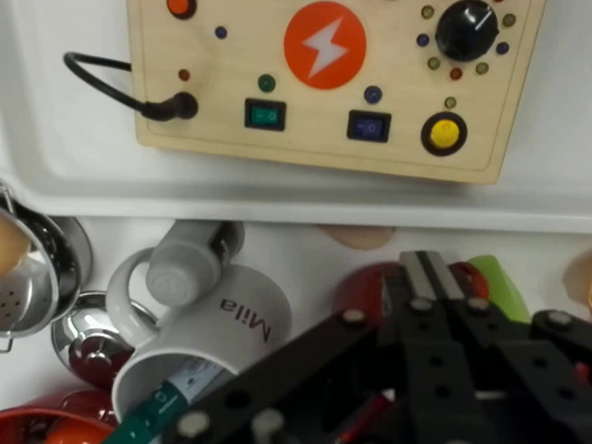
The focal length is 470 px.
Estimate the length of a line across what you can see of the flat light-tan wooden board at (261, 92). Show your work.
True size ≈ 18.9 cm
Edges: (102, 92), (521, 92)
Size in pixels = 521 - 102 = 419 px
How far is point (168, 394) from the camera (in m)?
0.25
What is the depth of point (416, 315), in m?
0.12
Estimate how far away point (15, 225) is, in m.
0.28
